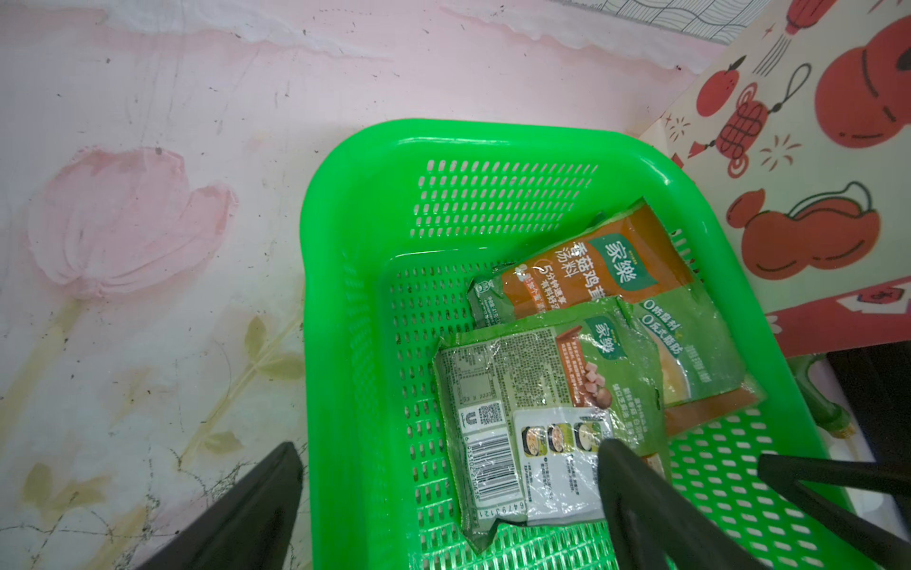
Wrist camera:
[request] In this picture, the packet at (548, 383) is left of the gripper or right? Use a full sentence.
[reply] Measured against the claw, the packet at (548, 383) lies right.
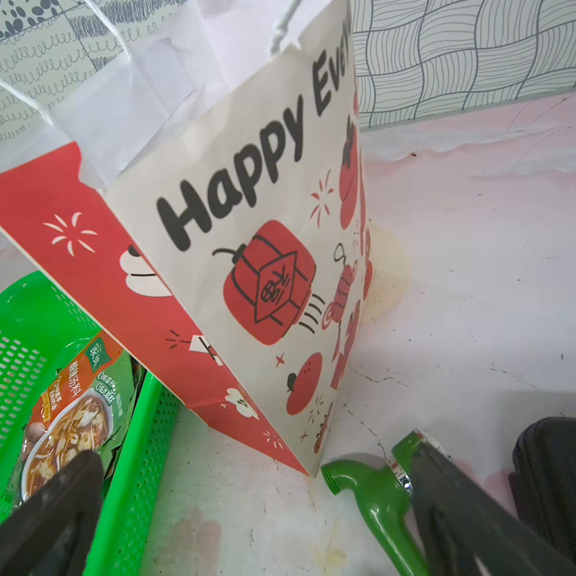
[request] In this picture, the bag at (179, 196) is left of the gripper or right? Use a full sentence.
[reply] Measured against the claw, the bag at (179, 196) lies left.
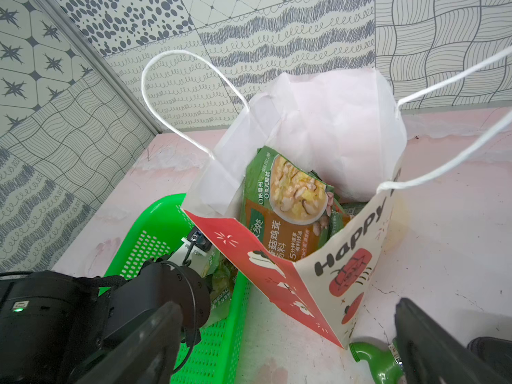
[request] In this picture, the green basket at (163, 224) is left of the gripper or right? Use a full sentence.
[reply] Measured against the claw, the green basket at (163, 224) lies left.
